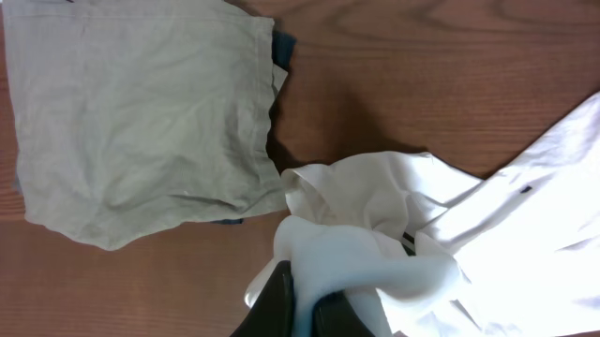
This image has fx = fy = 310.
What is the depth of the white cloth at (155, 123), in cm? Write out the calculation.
Physical size ~ 27.0 cm
Endpoints: (16, 125), (269, 123)
Apparent size = sqrt((269 - 16)**2 + (125 - 123)**2) = 253 px
Distance from the camera = focal length * physical size / apparent size = 310 * 27.0 / 253 = 33.1 cm
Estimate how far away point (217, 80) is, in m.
0.31
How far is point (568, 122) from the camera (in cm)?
33.7
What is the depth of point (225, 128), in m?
0.30
